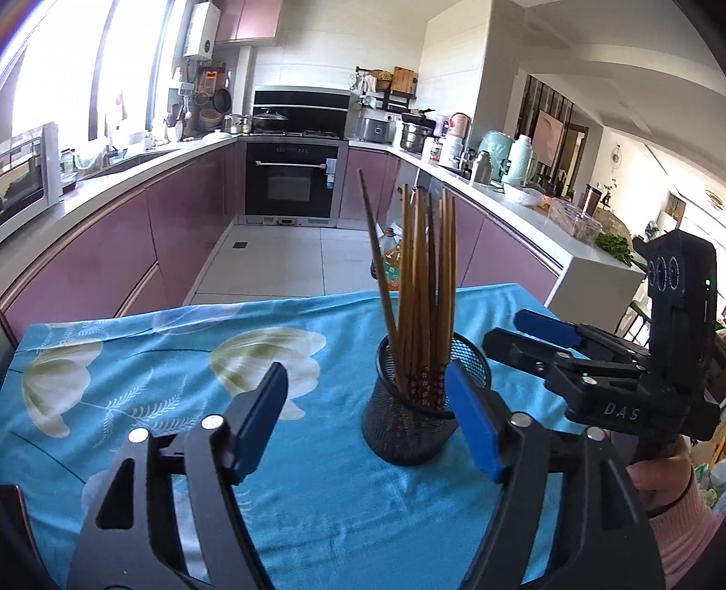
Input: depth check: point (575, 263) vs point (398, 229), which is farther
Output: Point (398, 229)
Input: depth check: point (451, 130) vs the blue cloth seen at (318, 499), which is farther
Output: Point (451, 130)
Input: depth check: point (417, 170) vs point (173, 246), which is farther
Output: Point (417, 170)
